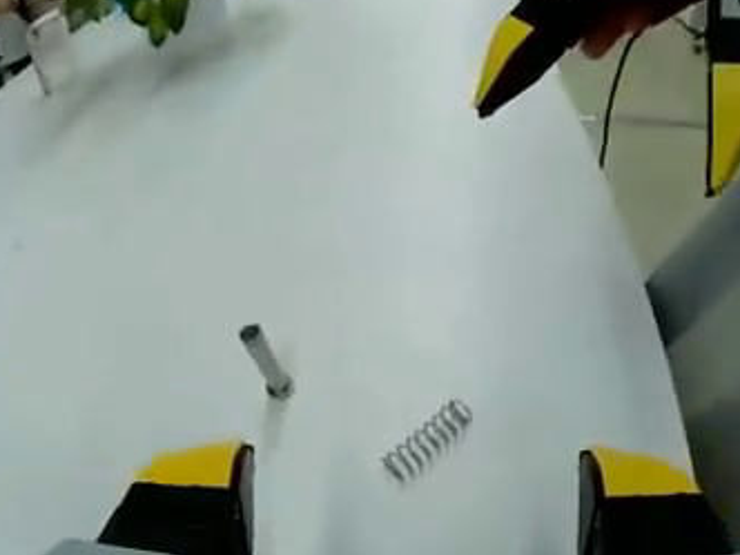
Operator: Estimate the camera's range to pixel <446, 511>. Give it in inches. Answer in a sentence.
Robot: From where the picture was taken, pixel <446, 511> is about 8.3 in away.
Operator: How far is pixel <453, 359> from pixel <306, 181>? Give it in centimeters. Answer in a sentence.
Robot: Pixel <306, 181> lies at a distance from pixel <453, 359> of about 20.8 cm.
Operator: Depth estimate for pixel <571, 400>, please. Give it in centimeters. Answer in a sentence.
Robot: Pixel <571, 400> has a depth from the camera of 23.8 cm.
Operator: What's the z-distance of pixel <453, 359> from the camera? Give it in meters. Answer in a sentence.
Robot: The z-distance from the camera to pixel <453, 359> is 0.267 m.
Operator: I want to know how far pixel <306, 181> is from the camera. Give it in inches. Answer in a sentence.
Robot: Pixel <306, 181> sits 15.5 in from the camera.
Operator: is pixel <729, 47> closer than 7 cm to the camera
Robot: No.
